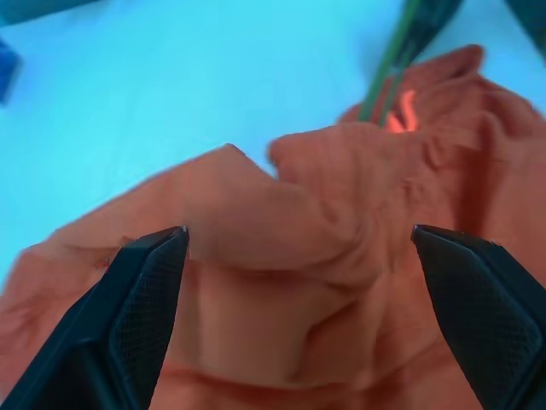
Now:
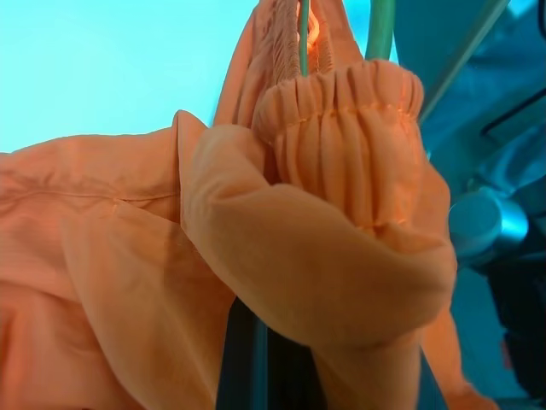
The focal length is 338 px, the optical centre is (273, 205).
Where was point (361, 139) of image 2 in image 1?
moved
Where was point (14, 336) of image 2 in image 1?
out of view
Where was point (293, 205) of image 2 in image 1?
moved
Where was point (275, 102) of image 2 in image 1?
moved
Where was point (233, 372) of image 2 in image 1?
on the gripper
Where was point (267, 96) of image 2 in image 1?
moved
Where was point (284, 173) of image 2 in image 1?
moved
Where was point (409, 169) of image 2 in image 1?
moved
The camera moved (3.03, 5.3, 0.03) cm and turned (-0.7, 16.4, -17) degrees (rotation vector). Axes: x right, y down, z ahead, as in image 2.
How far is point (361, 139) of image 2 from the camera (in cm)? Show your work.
Match in image 1: it moved, so can't triangulate
Depth ≈ 6.7 cm
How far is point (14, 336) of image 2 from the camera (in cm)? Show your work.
Match in image 1: out of view, so can't triangulate
Depth ≈ 14.9 cm
